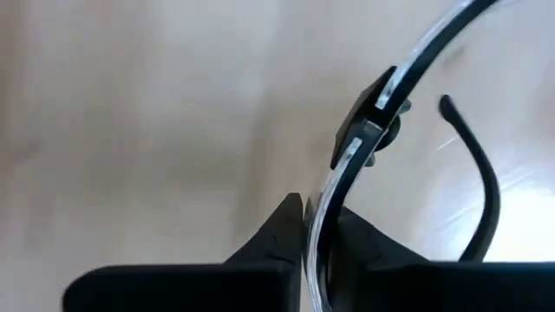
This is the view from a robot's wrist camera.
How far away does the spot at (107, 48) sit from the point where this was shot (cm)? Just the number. 10.9
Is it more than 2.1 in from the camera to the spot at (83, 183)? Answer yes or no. yes
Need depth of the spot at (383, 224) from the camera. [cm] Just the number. 13.6
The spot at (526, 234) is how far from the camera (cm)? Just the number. 15.0
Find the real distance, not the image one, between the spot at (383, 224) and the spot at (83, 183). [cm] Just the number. 13.4
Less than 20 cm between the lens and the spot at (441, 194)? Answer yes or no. yes
